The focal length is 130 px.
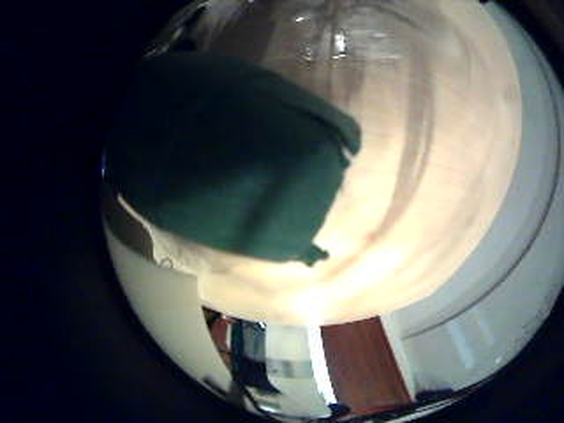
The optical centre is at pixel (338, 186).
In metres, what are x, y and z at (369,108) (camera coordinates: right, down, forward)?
(0.011, -0.027, 0.041)

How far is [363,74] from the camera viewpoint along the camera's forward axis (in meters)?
0.036

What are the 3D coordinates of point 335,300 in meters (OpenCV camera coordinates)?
(-0.003, 0.102, 0.094)

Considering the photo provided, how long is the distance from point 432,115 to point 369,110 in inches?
1.20

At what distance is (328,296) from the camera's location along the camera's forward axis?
0.089 meters

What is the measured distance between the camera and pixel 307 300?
0.088m

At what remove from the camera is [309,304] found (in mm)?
91

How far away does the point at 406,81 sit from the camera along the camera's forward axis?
3.8 centimetres

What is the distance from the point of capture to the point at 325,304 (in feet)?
0.312

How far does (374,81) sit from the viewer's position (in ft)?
0.122

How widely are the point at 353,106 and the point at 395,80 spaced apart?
0.066 feet

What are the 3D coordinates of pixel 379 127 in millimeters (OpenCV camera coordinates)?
(15, -21, 44)

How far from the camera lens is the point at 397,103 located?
0.041 m

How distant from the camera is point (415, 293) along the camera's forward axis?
0.136 metres

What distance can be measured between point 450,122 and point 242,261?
0.134 meters
